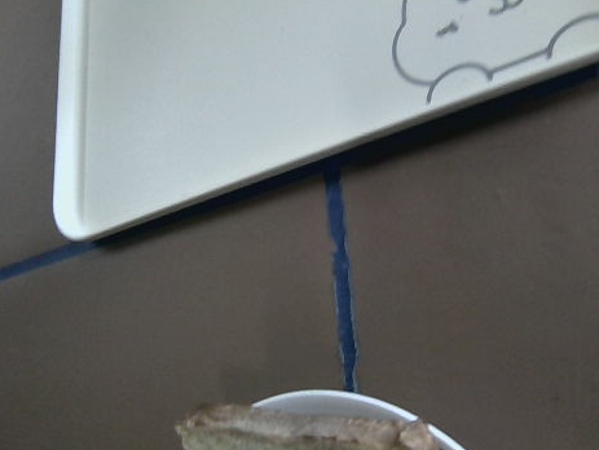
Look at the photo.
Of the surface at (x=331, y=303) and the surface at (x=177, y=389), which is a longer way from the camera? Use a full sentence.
Between the surface at (x=331, y=303) and the surface at (x=177, y=389), the object deeper in the scene is the surface at (x=177, y=389).
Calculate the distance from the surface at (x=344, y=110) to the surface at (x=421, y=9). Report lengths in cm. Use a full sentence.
The estimated distance from the surface at (x=421, y=9) to the surface at (x=344, y=110) is 6.1 centimeters.
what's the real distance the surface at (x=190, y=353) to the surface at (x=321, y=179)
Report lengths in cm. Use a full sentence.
Measured in 3D, the distance from the surface at (x=190, y=353) to the surface at (x=321, y=179) is 11.8 centimeters.
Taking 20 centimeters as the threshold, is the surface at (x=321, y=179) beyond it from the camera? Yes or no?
Yes
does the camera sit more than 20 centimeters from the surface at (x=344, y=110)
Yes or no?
Yes
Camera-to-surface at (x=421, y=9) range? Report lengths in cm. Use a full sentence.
The range from the camera to the surface at (x=421, y=9) is 28.9 centimeters.
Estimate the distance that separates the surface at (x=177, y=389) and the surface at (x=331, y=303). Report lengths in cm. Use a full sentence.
The surface at (x=331, y=303) lies at a distance from the surface at (x=177, y=389) of about 10.6 centimeters.
